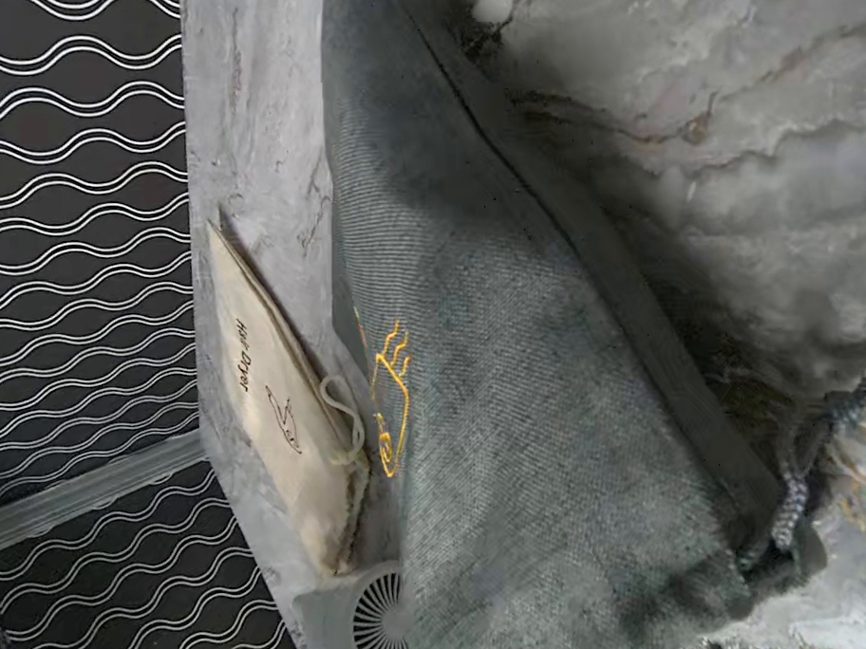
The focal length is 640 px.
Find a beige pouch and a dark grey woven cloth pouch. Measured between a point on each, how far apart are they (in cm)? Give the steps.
Beige pouch: at (324, 421), depth ≈ 44.1 cm
Dark grey woven cloth pouch: at (583, 488), depth ≈ 15.9 cm
Difference in the image plane ≈ 13.3 cm
Depth difference = 44.1 - 15.9 = 28.2 cm
Total distance = sqrt(difference in the image plane^2 + depth difference^2) = sqrt(13.3^2 + 28.2^2) = 31.2 cm
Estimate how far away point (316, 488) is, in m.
0.522
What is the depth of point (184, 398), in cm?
90.9
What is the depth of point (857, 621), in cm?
18.1
